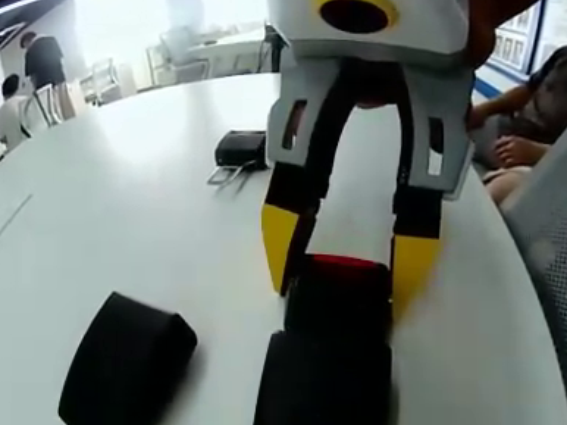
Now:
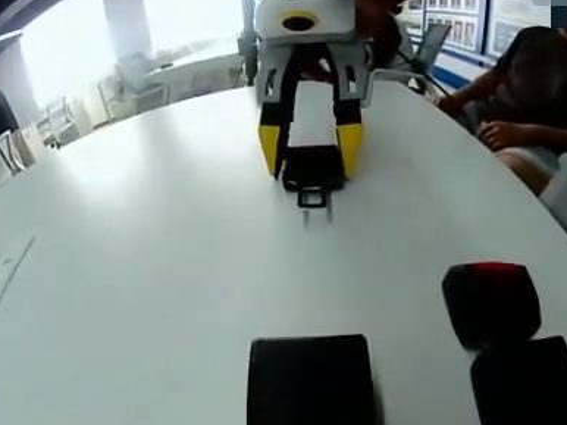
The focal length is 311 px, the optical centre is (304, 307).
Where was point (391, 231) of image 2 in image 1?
hidden
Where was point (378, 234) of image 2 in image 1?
hidden
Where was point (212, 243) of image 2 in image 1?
[136, 212]
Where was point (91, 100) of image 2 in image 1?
[138, 65]
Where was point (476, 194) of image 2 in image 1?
hidden
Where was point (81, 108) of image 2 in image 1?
[127, 71]
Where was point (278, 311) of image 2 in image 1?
[149, 273]
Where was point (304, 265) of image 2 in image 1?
[189, 238]
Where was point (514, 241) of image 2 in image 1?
hidden
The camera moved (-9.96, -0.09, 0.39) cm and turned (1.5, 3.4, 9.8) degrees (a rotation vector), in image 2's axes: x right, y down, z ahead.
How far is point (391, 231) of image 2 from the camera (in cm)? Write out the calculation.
Same point in image 1: hidden, so can't triangulate
Depth by eye ≈ 21.1 cm
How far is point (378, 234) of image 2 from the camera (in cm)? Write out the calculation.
Same point in image 1: hidden, so can't triangulate
Depth by eye ≈ 21.0 cm
